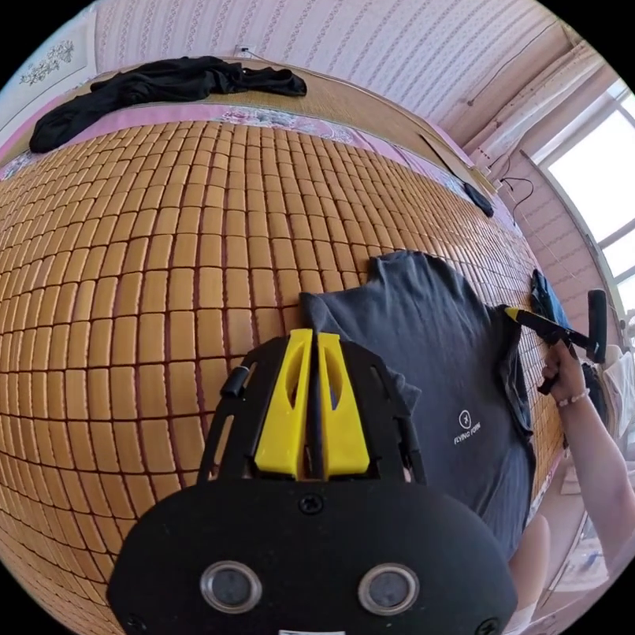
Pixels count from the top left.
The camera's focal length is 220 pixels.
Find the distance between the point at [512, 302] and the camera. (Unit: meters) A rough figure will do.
About 0.46 m.
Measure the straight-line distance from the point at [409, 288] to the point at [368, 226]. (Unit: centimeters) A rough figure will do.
About 11 cm.
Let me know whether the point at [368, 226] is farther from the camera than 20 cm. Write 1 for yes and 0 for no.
1
